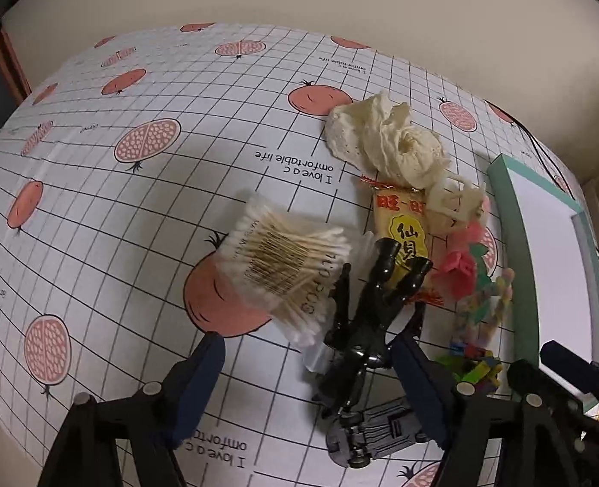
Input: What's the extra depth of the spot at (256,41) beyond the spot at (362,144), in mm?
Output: Roughly 116 mm.
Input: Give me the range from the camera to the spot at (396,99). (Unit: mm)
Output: Roughly 276 mm.
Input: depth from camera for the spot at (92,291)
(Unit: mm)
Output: Roughly 152 mm.
